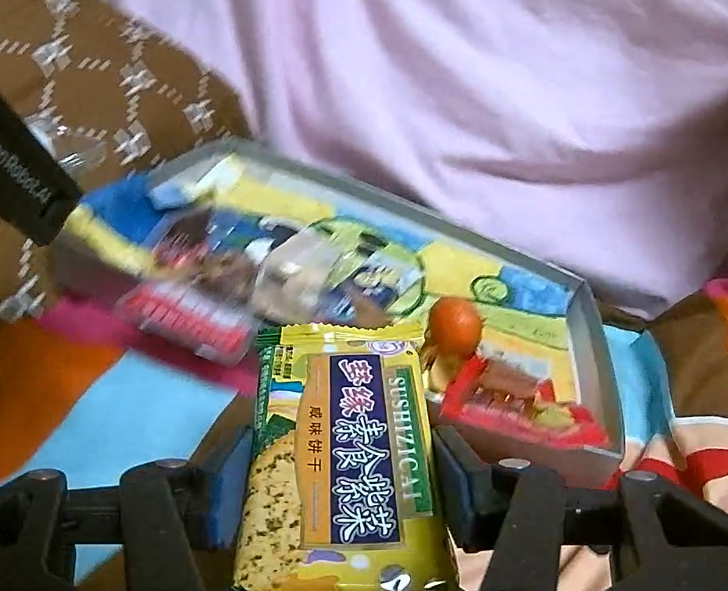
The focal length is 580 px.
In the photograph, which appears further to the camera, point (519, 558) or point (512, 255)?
point (512, 255)

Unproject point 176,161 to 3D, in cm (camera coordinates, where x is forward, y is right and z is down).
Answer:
(44.4, -15.0, -10.8)

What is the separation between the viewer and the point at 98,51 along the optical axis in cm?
42.8

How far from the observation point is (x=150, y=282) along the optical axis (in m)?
0.286

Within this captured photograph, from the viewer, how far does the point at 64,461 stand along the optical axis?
0.236m

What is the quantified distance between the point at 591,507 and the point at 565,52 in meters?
0.567

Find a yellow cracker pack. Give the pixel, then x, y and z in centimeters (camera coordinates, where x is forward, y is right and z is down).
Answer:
[345,464], at (12.5, -0.4, 3.7)

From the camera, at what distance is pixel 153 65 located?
1.531ft

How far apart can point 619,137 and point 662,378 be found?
249 mm

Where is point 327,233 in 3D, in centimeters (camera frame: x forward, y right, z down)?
(49.3, -3.1, -5.2)

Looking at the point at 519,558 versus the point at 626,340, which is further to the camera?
the point at 626,340

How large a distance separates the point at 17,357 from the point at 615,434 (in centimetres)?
33.8

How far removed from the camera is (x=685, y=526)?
2.94 inches

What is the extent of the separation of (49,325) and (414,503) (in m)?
0.272

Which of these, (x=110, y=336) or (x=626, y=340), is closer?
(x=110, y=336)

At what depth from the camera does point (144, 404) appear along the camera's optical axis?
0.268 m

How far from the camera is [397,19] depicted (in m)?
0.544

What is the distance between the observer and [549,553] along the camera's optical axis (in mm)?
67
